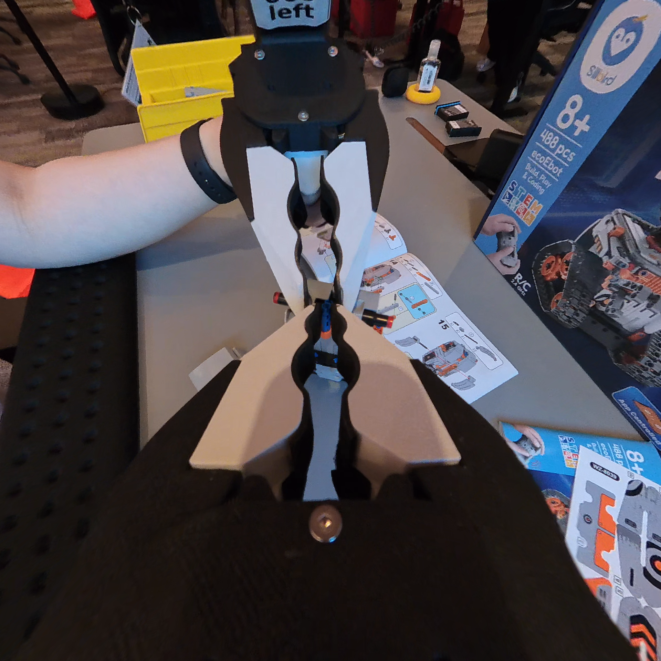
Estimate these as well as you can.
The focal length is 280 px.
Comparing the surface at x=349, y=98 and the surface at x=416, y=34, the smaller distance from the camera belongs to the surface at x=349, y=98.
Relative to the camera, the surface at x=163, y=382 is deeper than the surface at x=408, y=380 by 18 centimeters.
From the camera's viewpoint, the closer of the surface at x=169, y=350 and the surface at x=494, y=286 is the surface at x=169, y=350.
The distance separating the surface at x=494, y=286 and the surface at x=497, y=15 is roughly 256 centimeters.
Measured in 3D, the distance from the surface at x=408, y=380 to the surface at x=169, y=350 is 27 centimeters.
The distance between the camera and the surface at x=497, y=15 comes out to 175 centimeters.
